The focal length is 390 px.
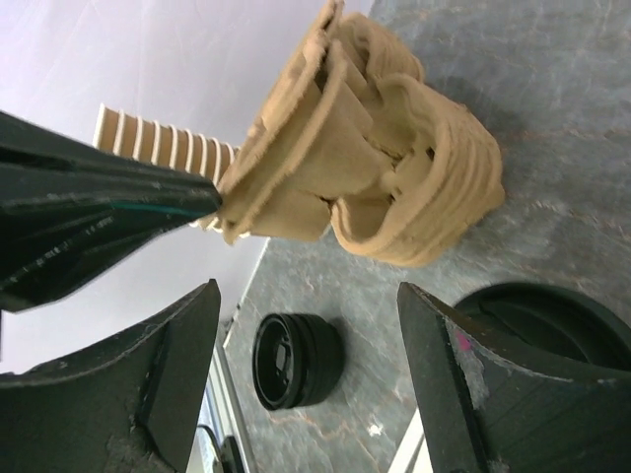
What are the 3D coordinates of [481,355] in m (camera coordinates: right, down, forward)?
(0.035, 0.024, 0.079)

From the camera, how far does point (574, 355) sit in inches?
4.81

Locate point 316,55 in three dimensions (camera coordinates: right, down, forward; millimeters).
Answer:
(1, -75, 158)

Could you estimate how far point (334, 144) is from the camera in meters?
0.161

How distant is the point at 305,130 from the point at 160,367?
0.320 feet

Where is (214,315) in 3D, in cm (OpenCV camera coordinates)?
(-3.6, 2.9, 14.1)

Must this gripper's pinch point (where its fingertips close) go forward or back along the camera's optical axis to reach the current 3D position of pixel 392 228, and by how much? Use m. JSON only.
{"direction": "forward", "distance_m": 0.072}

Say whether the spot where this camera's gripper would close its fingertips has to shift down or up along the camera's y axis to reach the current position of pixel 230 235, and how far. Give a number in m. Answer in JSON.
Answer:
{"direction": "up", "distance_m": 0.022}

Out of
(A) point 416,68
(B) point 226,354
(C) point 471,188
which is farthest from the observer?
(B) point 226,354

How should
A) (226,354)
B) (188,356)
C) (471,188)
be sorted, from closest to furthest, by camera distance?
1. (188,356)
2. (471,188)
3. (226,354)

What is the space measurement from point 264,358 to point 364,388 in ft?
0.364

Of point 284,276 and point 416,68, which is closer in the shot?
point 416,68

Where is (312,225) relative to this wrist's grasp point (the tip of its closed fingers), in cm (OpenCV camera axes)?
(0.1, -2.7, 4.0)

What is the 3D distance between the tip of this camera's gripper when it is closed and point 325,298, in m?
0.273

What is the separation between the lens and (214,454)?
1.762 ft

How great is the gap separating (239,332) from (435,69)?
0.445 meters

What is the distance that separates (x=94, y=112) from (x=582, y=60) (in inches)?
19.15

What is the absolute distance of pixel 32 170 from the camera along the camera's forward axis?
0.379ft

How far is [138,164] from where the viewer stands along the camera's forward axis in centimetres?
14.1

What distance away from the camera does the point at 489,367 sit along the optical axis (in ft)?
0.242

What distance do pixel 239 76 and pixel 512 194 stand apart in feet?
1.250

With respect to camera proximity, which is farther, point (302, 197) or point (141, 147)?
point (141, 147)

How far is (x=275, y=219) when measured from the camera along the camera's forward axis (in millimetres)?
174

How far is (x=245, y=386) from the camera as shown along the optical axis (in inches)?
21.22

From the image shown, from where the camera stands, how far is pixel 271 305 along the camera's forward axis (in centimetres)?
51.6

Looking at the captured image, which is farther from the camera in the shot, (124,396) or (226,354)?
(226,354)
